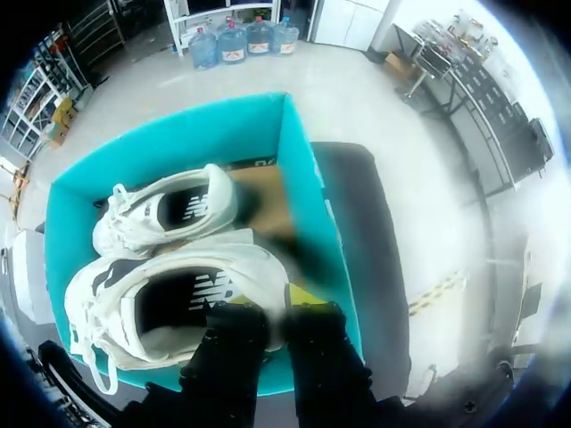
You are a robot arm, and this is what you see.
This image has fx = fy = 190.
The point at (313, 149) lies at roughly 32.9 cm from the camera.
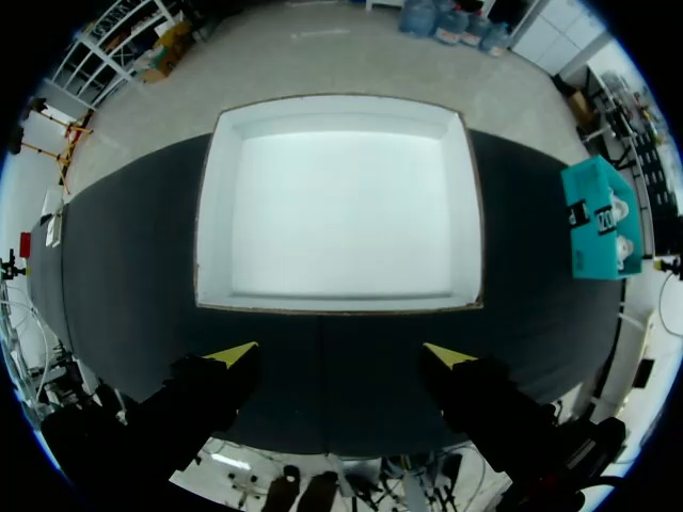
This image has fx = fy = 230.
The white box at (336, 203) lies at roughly 34.9 cm from the camera.
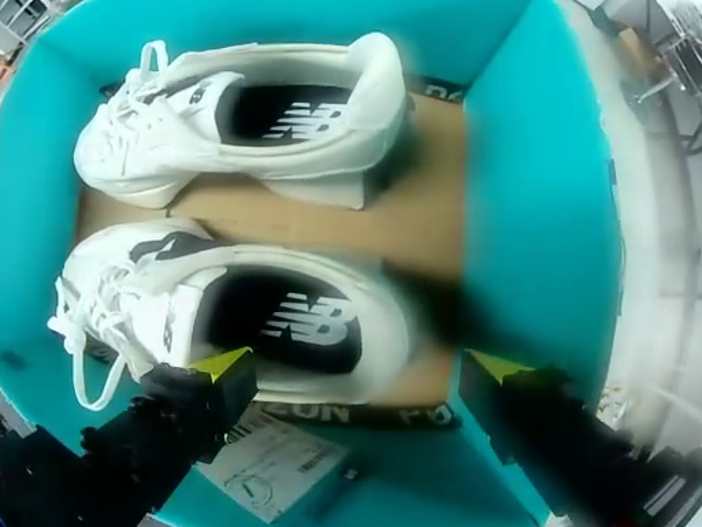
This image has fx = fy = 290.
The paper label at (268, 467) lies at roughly 12.2 cm from the camera.
